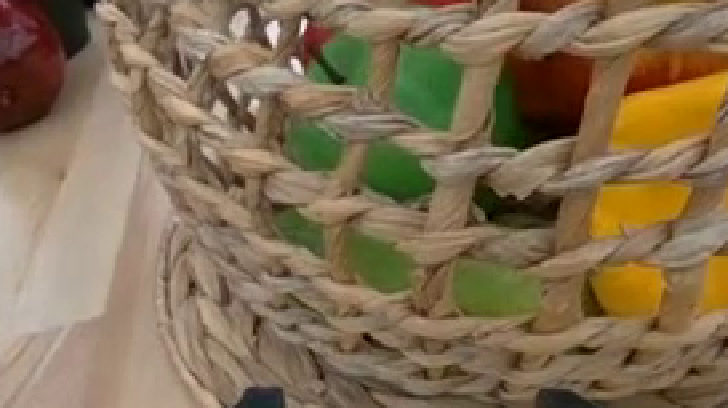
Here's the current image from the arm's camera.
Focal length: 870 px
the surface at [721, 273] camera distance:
7 inches
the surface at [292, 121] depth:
7 inches
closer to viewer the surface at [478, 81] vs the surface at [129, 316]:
The surface at [478, 81]
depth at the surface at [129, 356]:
14 inches
